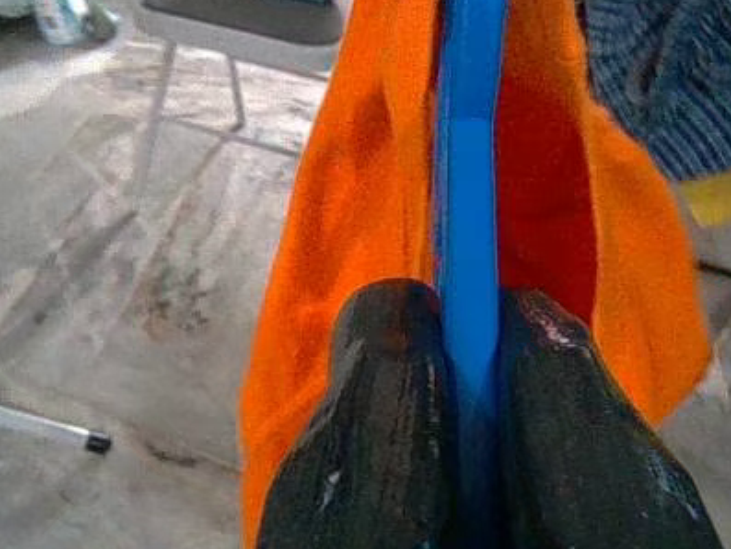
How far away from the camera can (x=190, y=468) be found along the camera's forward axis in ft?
3.350

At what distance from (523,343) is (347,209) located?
8.2 centimetres

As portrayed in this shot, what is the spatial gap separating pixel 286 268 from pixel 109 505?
0.914 metres

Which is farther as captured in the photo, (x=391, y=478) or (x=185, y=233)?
(x=185, y=233)

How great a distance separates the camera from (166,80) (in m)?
1.429

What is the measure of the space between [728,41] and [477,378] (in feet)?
3.184

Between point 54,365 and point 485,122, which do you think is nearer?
point 485,122

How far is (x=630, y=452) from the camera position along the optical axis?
6.4 centimetres

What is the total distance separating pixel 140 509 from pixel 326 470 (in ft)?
3.243

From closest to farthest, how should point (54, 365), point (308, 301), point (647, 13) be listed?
point (308, 301), point (647, 13), point (54, 365)

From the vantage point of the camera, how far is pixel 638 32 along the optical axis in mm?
920

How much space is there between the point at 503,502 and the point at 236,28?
1218 millimetres

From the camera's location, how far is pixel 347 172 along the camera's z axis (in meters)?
0.152

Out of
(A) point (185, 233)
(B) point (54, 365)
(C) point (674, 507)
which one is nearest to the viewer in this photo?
(C) point (674, 507)

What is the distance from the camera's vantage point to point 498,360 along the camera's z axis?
78 millimetres

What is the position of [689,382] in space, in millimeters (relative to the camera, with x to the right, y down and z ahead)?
(73, 24, 165)

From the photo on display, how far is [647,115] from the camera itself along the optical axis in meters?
0.988

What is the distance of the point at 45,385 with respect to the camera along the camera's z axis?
110.6 centimetres

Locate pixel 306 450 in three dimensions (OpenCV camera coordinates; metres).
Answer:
(-0.005, 0.016, 0.067)

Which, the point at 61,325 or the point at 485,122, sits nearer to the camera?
the point at 485,122

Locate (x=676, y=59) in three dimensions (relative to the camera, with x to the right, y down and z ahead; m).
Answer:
(0.396, -0.275, 0.927)

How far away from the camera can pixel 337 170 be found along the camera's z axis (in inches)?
6.06
